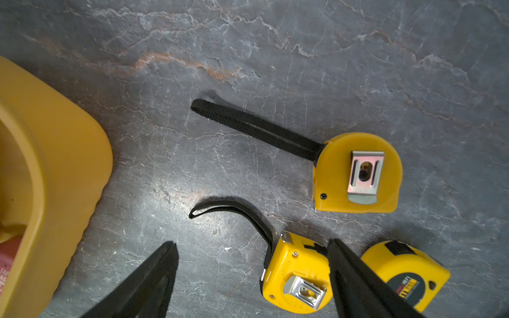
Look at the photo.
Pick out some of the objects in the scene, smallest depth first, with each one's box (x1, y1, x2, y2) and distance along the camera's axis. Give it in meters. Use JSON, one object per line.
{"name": "yellow tape measure", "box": [191, 99, 403, 213], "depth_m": 0.122}
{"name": "yellow tape measure", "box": [361, 241, 450, 312], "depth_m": 0.138}
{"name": "yellow tape measure", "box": [189, 200, 332, 314], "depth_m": 0.145}

